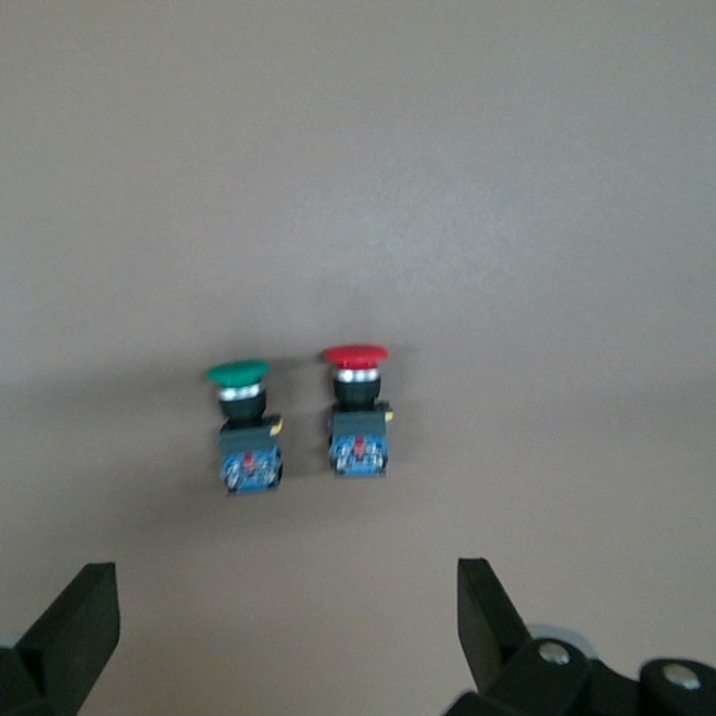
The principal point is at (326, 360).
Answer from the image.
Query: Relative to the gripper's fingertips, what are the x, y and z of the green button? Camera axes x right, y down, z forward; units millimeters.
Result: (-40, -52, 183)
